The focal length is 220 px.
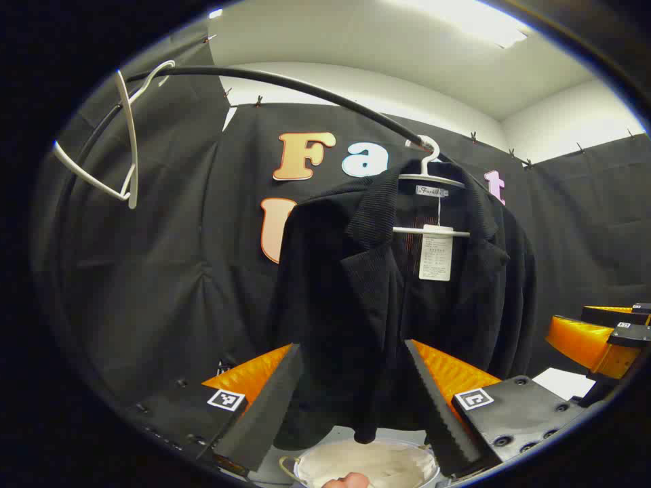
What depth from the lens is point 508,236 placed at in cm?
25.9

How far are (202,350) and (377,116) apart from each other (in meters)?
1.06

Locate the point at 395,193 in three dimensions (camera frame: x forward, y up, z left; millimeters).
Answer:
(271, 77, -91)

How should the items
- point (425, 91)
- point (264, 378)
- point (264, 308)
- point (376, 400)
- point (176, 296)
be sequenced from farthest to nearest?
1. point (425, 91)
2. point (264, 308)
3. point (176, 296)
4. point (376, 400)
5. point (264, 378)

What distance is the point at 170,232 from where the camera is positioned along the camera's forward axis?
66.9 centimetres

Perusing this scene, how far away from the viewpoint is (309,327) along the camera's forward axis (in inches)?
11.75

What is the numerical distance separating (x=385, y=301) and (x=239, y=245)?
2.613ft

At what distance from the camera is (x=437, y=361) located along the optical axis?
9.9 centimetres

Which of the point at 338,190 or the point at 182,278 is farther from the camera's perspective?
the point at 182,278

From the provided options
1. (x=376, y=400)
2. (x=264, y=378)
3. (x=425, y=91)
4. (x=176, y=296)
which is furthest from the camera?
(x=425, y=91)

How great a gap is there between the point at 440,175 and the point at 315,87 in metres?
0.24

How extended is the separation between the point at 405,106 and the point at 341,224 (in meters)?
1.54

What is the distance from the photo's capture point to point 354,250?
0.924 feet

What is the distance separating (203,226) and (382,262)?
88.7 centimetres

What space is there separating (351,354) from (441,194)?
0.31 meters

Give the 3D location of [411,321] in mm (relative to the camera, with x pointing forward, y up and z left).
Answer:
(279, -129, -123)

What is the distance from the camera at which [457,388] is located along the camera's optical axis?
68 mm

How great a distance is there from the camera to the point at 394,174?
0.28 metres

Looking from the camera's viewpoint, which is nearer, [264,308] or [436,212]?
[436,212]

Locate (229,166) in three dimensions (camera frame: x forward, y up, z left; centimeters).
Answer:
(91.7, 42.0, 47.3)

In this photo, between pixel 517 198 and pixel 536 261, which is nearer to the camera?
pixel 536 261

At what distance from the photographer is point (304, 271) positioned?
304 mm

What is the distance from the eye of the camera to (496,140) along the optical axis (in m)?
1.06
